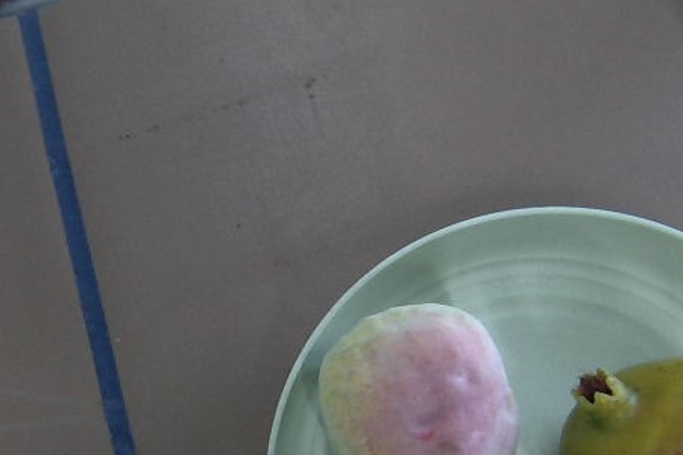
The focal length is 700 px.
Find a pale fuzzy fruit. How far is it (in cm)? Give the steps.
Position in the image: (413, 387)
Edges: (330, 438), (506, 379)
Size in pixels = sqrt((506 - 330)^2 + (438 - 379)^2) = 186 px
Actual size ≈ 6.5 cm
Depth = focal length * actual size / size in pixels = 700 * 6.5 / 186 = 24.5 cm
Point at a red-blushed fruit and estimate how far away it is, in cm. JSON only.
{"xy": [650, 439], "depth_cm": 22.8}
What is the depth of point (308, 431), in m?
0.291
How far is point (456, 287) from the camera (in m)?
0.300
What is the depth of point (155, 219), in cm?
33.2
